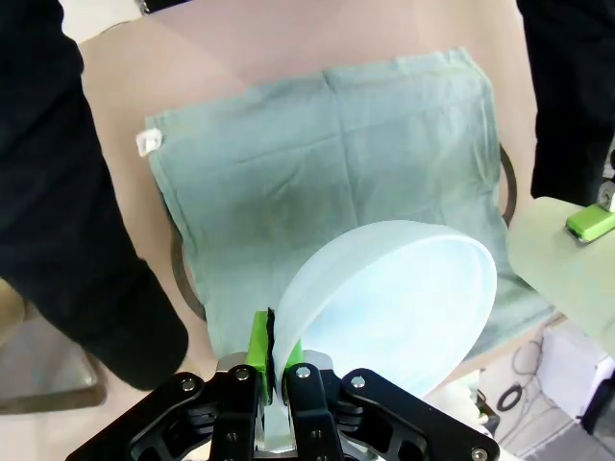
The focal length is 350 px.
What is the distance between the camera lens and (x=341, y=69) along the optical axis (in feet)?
1.158

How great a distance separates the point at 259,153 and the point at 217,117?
0.058m

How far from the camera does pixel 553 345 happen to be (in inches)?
65.62

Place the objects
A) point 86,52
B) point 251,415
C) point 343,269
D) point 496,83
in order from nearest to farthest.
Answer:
point 251,415, point 343,269, point 86,52, point 496,83

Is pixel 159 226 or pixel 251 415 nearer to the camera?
pixel 251 415

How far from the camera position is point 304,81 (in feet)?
1.140

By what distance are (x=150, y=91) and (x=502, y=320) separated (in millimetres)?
580

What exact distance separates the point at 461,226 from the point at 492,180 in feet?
0.244

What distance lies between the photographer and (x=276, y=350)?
0.406ft

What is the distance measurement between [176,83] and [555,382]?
242.1 centimetres

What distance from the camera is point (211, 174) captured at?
0.348 m

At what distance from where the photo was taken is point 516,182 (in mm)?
423

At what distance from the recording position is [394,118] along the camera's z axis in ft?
1.212

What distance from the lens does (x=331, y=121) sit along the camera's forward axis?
0.355 m

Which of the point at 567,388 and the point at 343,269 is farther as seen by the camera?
the point at 567,388

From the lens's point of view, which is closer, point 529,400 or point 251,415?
point 251,415

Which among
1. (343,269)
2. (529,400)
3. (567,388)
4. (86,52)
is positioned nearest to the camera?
(343,269)

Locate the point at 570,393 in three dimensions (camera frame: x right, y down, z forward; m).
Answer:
(1.590, 0.945, 1.506)

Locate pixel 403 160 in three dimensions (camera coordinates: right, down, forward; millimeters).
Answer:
(111, -86, 383)

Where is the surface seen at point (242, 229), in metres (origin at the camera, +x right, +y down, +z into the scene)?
(-0.067, -0.007, 0.371)

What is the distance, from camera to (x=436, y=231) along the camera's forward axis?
0.400ft

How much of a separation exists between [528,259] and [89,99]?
43.7 centimetres

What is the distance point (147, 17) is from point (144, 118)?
0.118 meters
